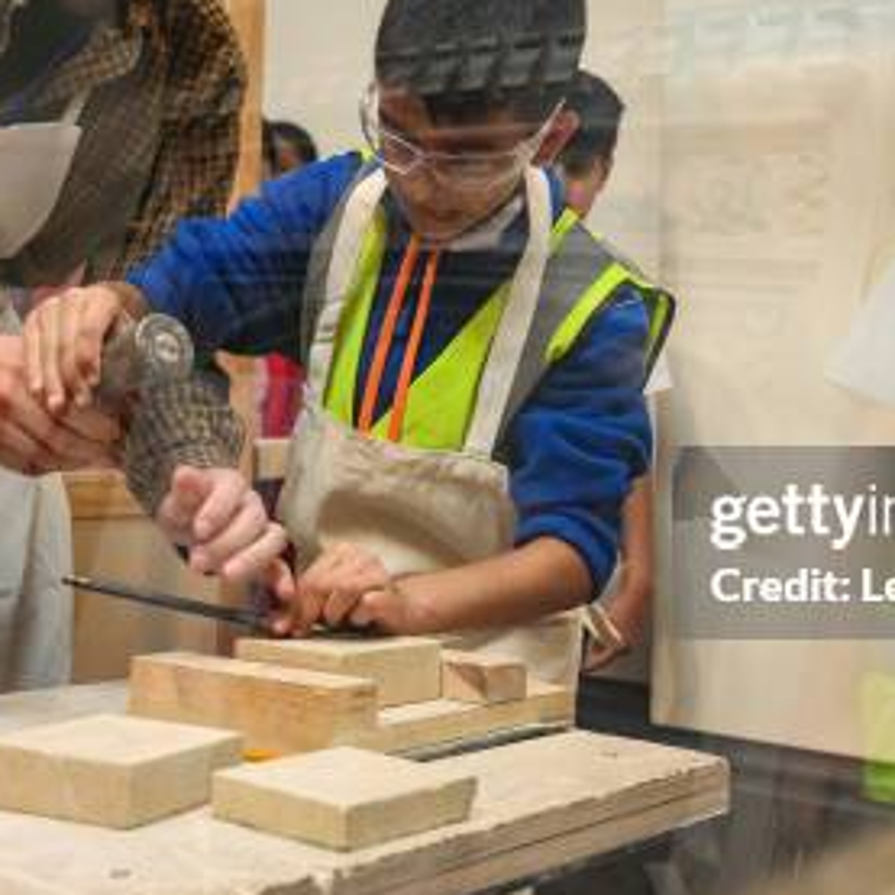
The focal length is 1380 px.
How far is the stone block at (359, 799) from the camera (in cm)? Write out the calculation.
Edges: (211, 799), (474, 799)
Physical size ~ 12.4 cm
Size in the image = 474 - 211 = 263 px
Distance from the camera = focal length * physical size / size in the image = 1380 * 12.4 / 263 = 65.1 cm
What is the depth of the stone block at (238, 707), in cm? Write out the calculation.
Edges: (127, 687), (376, 724)
Physical size ~ 13.6 cm
Size in the image = sqrt((376 - 127)**2 + (724 - 687)**2) = 252 px
Distance from the camera = focal length * physical size / size in the image = 1380 * 13.6 / 252 = 74.5 cm
